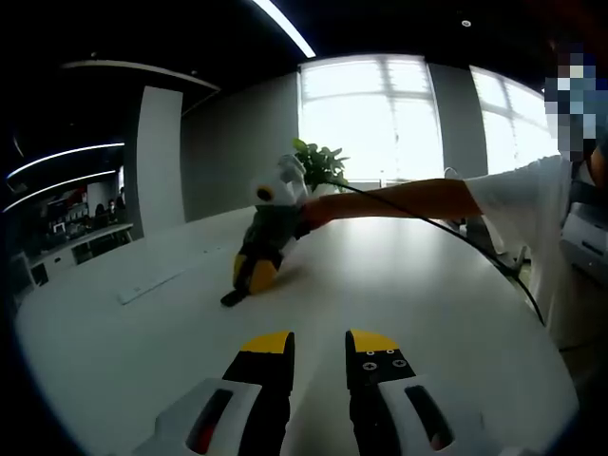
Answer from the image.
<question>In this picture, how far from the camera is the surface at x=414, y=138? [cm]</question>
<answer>roughly 182.5 centimetres</answer>
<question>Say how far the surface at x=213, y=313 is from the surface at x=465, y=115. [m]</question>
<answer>roughly 2.645 metres</answer>
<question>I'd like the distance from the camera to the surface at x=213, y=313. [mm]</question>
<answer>roughly 217 millimetres</answer>
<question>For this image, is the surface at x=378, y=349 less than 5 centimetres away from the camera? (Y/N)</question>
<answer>N</answer>
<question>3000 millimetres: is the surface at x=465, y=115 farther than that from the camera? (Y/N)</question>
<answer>N</answer>
